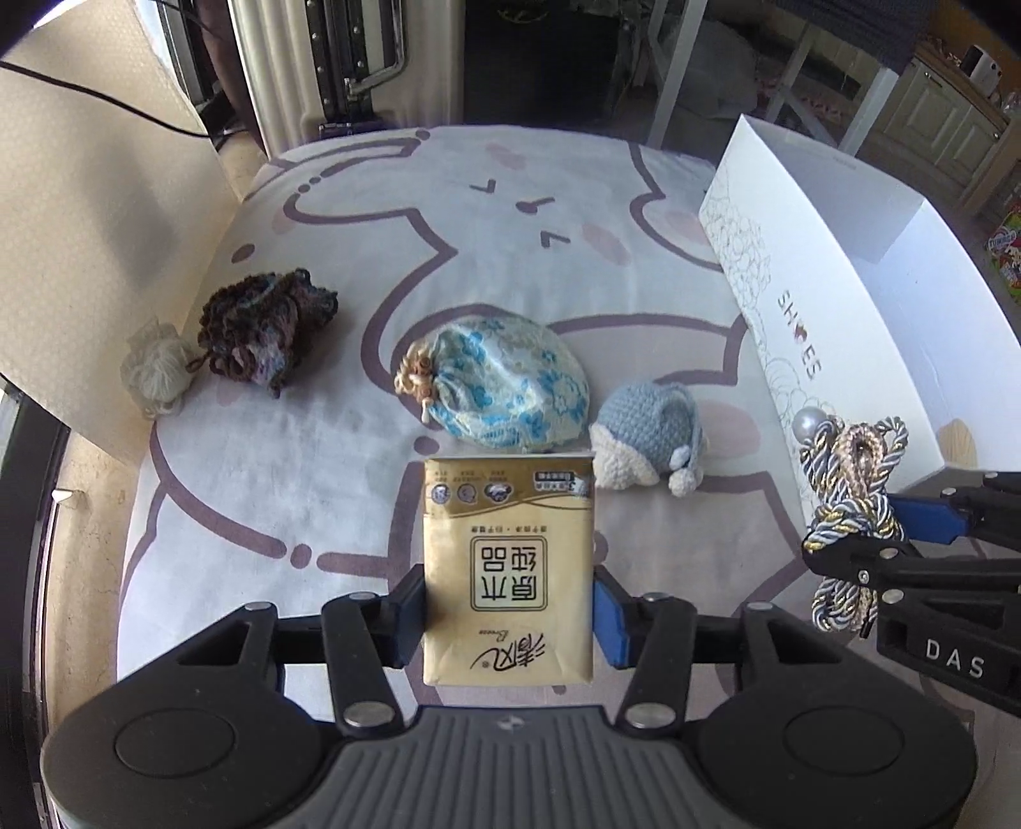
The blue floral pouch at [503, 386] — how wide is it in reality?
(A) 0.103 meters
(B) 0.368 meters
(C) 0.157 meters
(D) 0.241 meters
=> A
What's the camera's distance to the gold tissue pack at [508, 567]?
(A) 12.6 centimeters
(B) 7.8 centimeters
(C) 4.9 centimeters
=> A
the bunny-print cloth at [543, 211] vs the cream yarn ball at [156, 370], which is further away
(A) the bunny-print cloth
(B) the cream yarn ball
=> A
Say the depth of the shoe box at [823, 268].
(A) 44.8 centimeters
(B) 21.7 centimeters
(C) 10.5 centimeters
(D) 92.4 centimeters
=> B
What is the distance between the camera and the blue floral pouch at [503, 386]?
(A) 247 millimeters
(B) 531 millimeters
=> A
